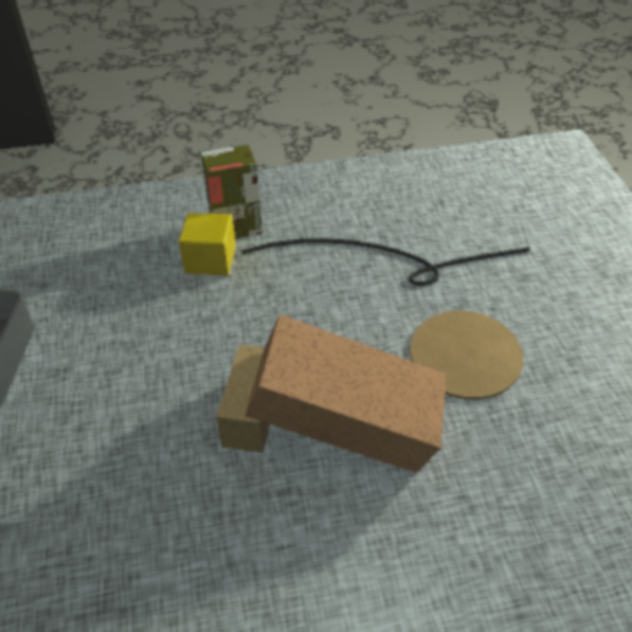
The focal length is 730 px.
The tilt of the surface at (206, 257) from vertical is 0°.
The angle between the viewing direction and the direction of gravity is 43°.
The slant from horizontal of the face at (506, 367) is 0°.
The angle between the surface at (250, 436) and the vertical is 0°.
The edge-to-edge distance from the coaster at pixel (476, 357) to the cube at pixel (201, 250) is 19.9 cm.
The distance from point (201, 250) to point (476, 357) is 28.6 cm.
